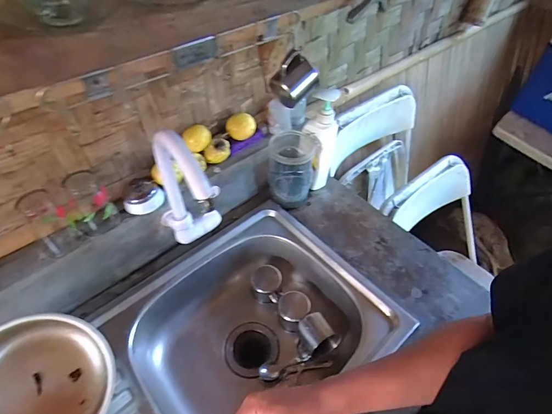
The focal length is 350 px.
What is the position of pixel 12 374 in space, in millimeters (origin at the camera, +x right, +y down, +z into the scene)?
(-386, 245, 513)

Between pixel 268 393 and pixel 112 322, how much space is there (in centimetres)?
36.1

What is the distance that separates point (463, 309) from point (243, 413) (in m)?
0.483

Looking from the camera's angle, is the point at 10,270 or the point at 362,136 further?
the point at 362,136

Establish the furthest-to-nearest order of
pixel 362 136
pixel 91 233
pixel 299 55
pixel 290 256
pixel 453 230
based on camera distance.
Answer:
1. pixel 453 230
2. pixel 362 136
3. pixel 290 256
4. pixel 91 233
5. pixel 299 55

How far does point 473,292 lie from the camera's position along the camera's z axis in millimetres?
680

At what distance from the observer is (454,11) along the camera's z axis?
1167mm

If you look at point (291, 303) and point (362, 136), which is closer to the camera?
point (291, 303)

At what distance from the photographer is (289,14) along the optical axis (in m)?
0.491

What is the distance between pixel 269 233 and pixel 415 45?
2.770 ft

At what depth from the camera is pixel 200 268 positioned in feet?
2.367

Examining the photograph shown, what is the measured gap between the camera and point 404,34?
108.6 centimetres

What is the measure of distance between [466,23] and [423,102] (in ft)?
0.955

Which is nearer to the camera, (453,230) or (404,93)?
(404,93)

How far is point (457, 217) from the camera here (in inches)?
68.06

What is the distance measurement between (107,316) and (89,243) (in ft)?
0.449

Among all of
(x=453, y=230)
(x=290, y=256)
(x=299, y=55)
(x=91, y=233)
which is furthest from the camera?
(x=453, y=230)

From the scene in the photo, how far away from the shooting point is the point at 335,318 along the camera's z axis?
0.719 metres

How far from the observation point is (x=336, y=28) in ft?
2.771

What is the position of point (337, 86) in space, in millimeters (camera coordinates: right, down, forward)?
(168, -331, 963)

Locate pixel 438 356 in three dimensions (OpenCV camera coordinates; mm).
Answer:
(187, 172, 403)

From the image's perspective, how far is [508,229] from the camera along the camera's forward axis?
5.734ft

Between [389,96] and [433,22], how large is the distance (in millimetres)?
337
